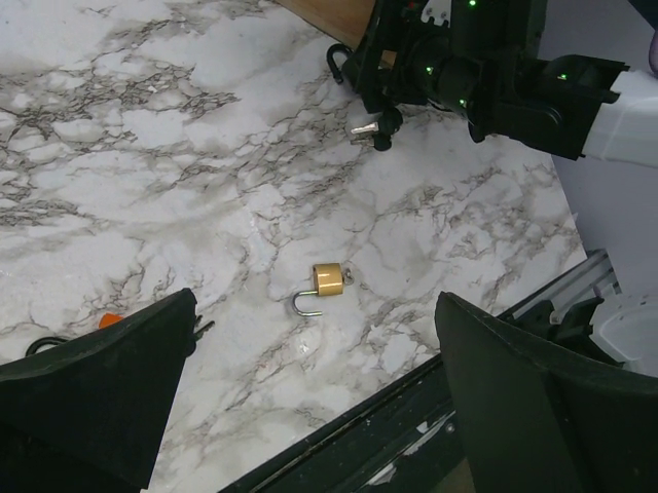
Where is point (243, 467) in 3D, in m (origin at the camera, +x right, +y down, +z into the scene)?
(-0.088, 0.214, 0.395)

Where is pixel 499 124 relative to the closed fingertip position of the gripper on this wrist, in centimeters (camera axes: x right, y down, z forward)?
(15.5, -13.1, 20.5)

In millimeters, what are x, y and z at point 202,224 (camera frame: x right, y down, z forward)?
(-133, -28, 413)

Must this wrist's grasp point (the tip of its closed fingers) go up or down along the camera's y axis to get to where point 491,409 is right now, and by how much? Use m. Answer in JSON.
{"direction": "down", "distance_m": 0.021}

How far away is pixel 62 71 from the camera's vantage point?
0.373 m

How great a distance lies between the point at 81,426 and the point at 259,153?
0.403 metres

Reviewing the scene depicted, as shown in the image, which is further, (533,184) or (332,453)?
(533,184)

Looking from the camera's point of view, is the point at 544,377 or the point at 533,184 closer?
the point at 544,377

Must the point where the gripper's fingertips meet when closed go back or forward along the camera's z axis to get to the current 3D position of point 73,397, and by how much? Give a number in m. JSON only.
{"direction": "back", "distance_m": 0.069}

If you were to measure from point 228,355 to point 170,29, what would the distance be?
352mm

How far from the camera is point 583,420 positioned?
6.4cm

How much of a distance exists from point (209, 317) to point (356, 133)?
0.976 feet

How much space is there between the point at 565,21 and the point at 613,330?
0.539 m

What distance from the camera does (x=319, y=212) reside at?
0.482 m

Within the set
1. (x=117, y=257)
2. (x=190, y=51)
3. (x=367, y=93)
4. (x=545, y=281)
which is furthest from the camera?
(x=545, y=281)

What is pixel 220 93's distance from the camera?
0.445m

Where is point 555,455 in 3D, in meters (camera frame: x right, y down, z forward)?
(0.040, 0.037, 0.072)

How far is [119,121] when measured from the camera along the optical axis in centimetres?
39.0

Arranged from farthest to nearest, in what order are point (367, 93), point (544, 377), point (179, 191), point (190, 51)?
point (367, 93)
point (190, 51)
point (179, 191)
point (544, 377)

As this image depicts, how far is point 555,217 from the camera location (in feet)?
2.336

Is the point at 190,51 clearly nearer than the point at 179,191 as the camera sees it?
No

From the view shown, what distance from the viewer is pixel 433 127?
0.598 m

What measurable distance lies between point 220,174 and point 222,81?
4.29 inches

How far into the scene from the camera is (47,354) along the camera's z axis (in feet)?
0.287

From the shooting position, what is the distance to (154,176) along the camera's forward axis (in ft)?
1.306

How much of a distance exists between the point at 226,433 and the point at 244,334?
3.82 inches

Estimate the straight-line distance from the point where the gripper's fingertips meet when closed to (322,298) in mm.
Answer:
319
